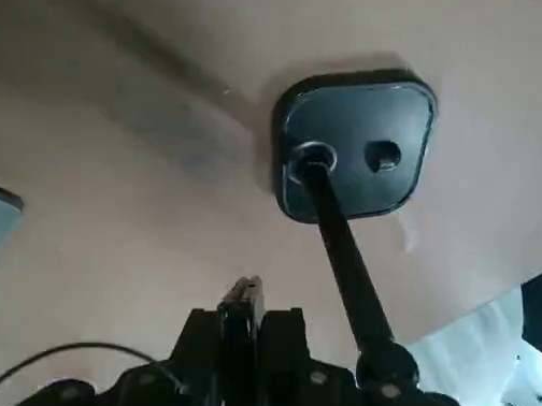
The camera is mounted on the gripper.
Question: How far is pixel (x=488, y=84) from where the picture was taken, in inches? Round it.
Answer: I'd estimate 13 inches.

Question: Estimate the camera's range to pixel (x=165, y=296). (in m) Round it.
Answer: Roughly 0.42 meters from the viewpoint.

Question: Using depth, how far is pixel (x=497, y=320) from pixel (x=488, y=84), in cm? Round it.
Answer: It comes to 56 centimeters.

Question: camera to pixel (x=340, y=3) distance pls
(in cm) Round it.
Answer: Somewhere near 25 centimeters.

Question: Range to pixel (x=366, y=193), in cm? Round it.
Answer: Somewhere near 35 centimeters.

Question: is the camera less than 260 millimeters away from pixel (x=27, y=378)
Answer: no

